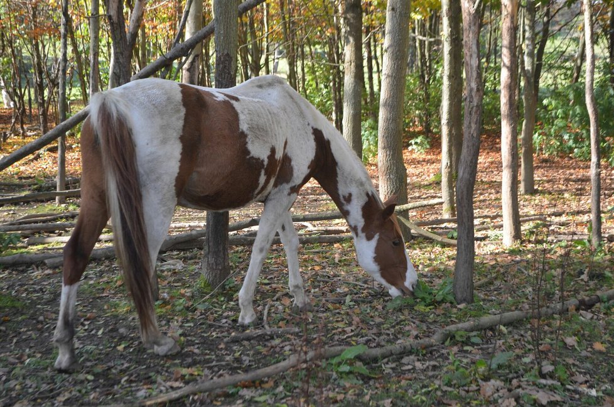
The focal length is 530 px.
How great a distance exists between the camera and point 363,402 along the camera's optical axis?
11.7 feet

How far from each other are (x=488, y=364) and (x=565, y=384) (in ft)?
1.77

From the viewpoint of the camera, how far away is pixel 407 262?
5652 millimetres

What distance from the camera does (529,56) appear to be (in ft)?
38.8

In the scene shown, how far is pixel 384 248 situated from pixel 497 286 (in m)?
1.58

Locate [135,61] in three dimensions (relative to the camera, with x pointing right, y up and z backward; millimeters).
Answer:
(-6250, 5176, -19453)

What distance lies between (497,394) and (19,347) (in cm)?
382

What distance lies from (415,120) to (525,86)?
41.1ft

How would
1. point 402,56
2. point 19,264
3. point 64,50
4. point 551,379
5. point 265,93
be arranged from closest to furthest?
point 551,379 < point 265,93 < point 19,264 < point 402,56 < point 64,50

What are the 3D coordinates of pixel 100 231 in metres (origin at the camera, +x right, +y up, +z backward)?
(-1.53, -0.21, -3.94)

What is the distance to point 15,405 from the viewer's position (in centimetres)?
351

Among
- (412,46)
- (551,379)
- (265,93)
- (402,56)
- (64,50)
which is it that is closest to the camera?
(551,379)

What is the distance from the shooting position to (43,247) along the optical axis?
7.79m

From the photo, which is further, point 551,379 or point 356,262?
point 356,262

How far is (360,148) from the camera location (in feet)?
34.5

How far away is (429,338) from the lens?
461 centimetres

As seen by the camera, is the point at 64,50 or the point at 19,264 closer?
the point at 19,264

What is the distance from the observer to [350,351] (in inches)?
162

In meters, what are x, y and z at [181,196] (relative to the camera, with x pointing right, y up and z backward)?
(-1.05, 0.06, -4.50)

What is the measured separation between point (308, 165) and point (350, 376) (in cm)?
215

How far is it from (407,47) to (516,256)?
345 centimetres

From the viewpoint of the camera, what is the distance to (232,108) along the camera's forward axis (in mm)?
4535
